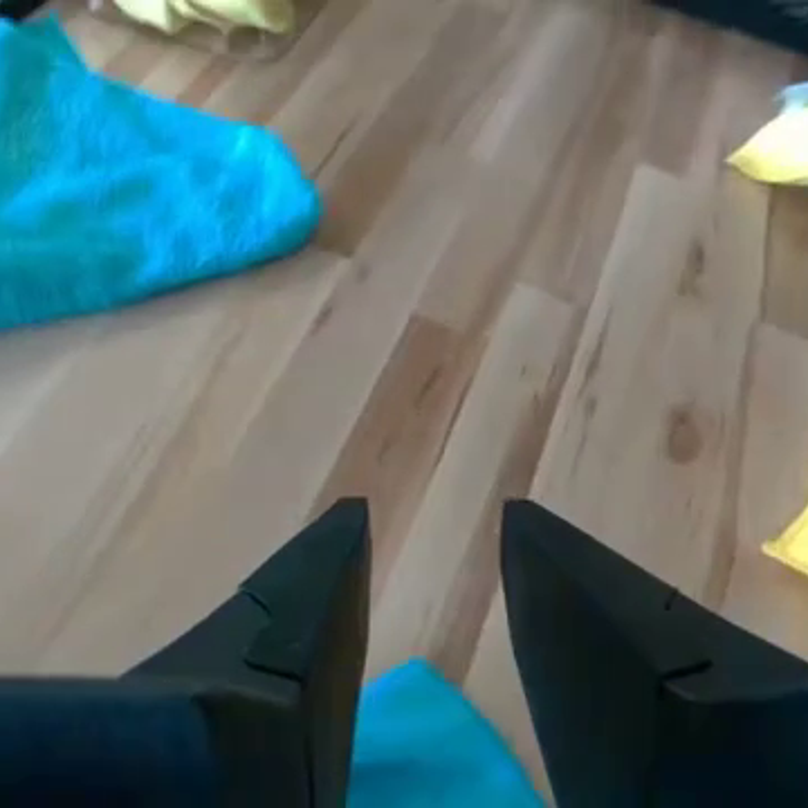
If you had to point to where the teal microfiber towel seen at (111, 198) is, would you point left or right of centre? left
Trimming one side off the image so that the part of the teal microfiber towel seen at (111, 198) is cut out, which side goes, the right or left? left
